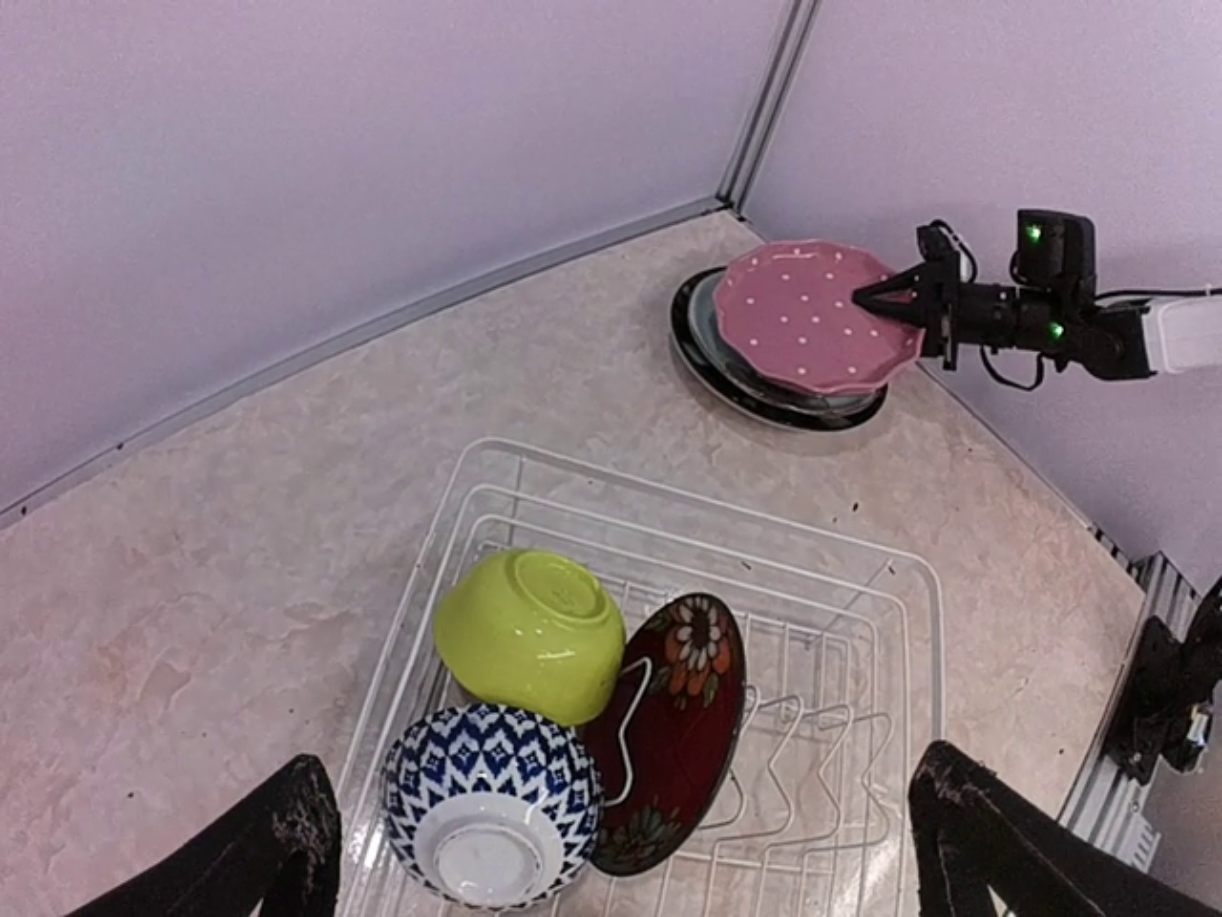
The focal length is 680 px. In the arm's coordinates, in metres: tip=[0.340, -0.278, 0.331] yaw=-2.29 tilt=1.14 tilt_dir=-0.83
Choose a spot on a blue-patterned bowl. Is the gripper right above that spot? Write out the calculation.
Blue-patterned bowl: pixel (493, 791)
Spot straight below the gripper: (516, 873)
Error right in the picture ≈ -0.012 m
Error up in the picture ≈ 0.035 m
Picture right, in the arm's axes = (cos(yaw), sin(yaw)) = (cos(-2.29), sin(-2.29)) = (-0.659, -0.752)
Picture up, in the arm's axes = (-sin(yaw), cos(yaw)) = (0.752, -0.659)
Move = error right × picture right + error up × picture up = -0.012 × (-0.659, -0.752) + 0.035 × (0.752, -0.659) = (0.034, -0.014) m
New position = tip + move = (0.340, -0.278) + (0.034, -0.014) = (0.374, -0.292) m
Distance to move = √(0.034² + (-0.014)²) = 0.037 m
Lined up (within 0.02 m)? 0.037 ≥ 0.02, so no
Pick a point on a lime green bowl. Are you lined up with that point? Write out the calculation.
Lime green bowl: pixel (527, 631)
Spot straight below the gripper: (516, 873)
Error right in the picture ≈ 0.001 m
Error up in the picture ≈ 0.118 m
Picture right, in the arm's axes = (cos(yaw), sin(yaw)) = (cos(-2.29), sin(-2.29)) = (-0.659, -0.752)
Picture up, in the arm's axes = (-sin(yaw), cos(yaw)) = (0.752, -0.659)
Move = error right × picture right + error up × picture up = 0.001 × (-0.659, -0.752) + 0.118 × (0.752, -0.659) = (0.088, -0.079) m
New position = tip + move = (0.340, -0.278) + (0.088, -0.079) = (0.428, -0.357) m
Distance to move = √(0.088² + (-0.079)²) = 0.118 m
Lined up (within 0.02 m)? 0.118 ≥ 0.02, so no
